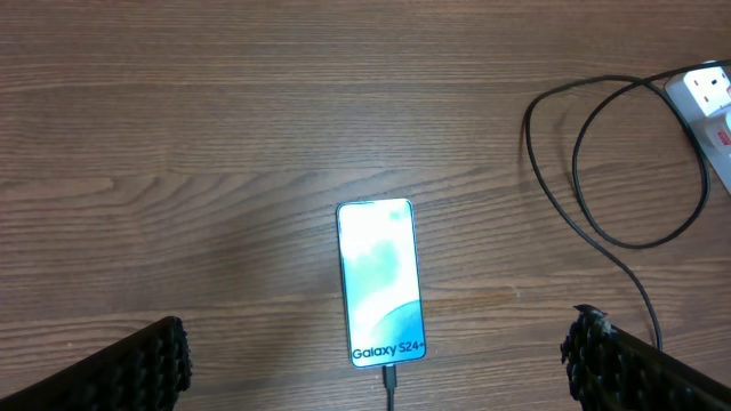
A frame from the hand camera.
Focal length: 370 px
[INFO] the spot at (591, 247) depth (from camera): 41.5 cm
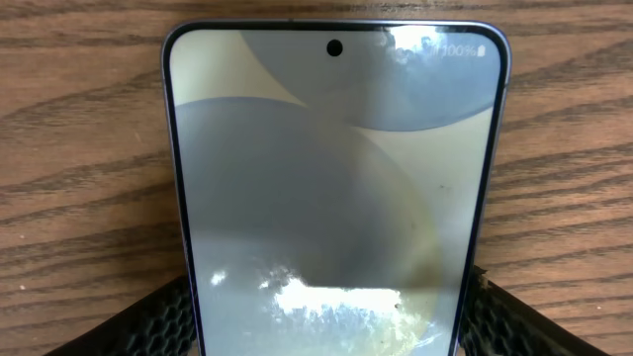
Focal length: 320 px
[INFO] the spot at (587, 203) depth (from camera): 8.8 cm
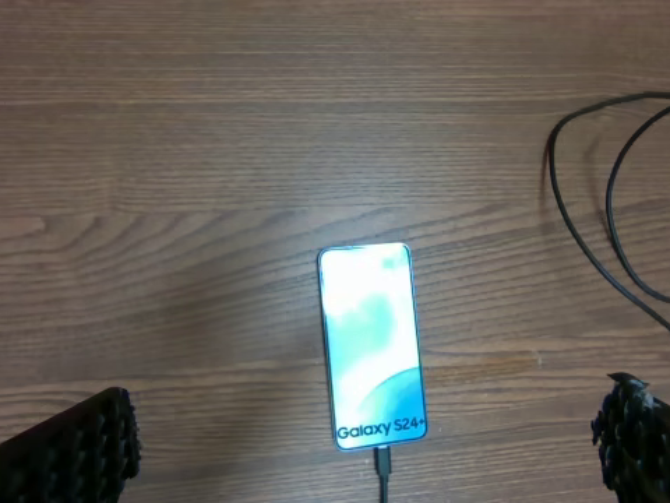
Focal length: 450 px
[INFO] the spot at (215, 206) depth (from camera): 36.5 cm
